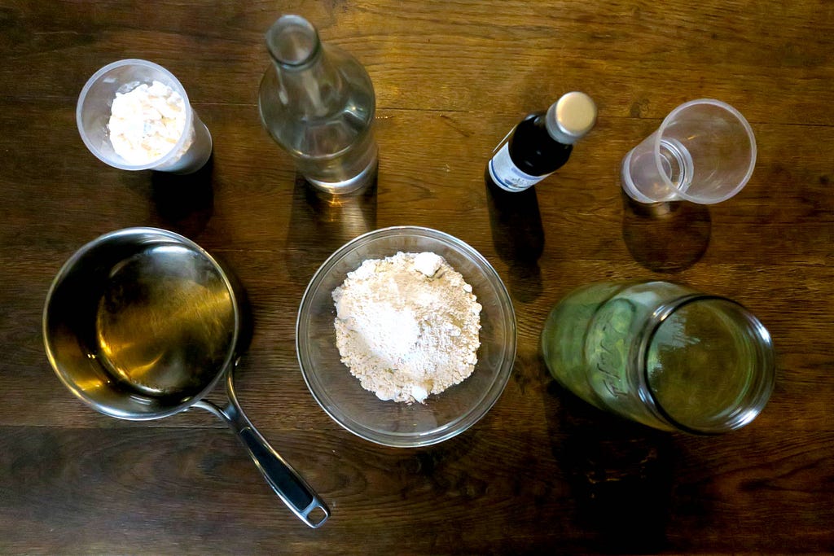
How long would a straight line from the plastic cup with white powder located at (x=142, y=119) to the plastic cup located at (x=693, y=157) be, in mm? 507mm or so.
Quick question, how long is the stainless steel saucepan located at (x=156, y=340), in mm? Best guess, 333mm.
I'm curious how wide the glass mixing bowl located at (x=436, y=406) is. Give it in mm. I'd put it at 201mm.
